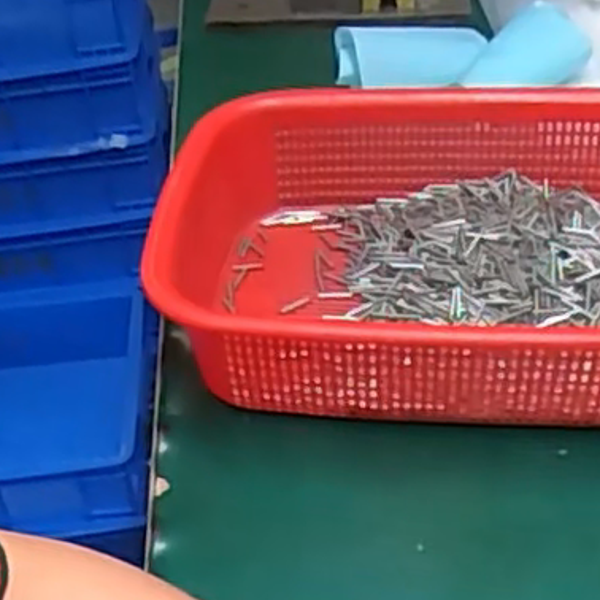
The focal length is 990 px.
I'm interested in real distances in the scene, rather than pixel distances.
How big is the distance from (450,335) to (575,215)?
0.578 ft

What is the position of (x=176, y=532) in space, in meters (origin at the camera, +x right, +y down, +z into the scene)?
(-0.053, 0.100, 0.423)

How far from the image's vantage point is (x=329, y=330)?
0.406m

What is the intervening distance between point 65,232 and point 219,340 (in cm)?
83.3

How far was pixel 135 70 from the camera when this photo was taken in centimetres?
111.0

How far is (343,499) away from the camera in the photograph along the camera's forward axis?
0.430 m

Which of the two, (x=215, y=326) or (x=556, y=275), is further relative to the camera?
(x=556, y=275)

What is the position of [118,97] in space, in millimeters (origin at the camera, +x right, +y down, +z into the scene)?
(-207, -230, 1121)

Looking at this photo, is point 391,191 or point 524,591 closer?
point 524,591

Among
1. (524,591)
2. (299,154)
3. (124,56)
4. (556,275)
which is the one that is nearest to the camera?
(524,591)

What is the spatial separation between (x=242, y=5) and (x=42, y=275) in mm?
543

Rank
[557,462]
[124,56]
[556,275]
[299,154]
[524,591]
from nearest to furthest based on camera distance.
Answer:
[524,591] < [557,462] < [556,275] < [299,154] < [124,56]

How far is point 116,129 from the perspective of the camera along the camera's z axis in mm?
1144

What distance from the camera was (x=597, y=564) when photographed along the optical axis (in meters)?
0.390

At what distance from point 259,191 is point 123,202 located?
665 mm

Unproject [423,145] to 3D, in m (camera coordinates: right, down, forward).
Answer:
(0.070, -0.088, 0.570)

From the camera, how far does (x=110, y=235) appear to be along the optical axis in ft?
4.028

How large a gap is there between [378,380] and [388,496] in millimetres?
50

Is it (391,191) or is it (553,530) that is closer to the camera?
(553,530)

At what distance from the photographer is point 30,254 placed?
4.035 feet

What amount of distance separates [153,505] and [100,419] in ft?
2.922

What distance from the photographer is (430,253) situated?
20.56 inches

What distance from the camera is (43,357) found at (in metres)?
1.296
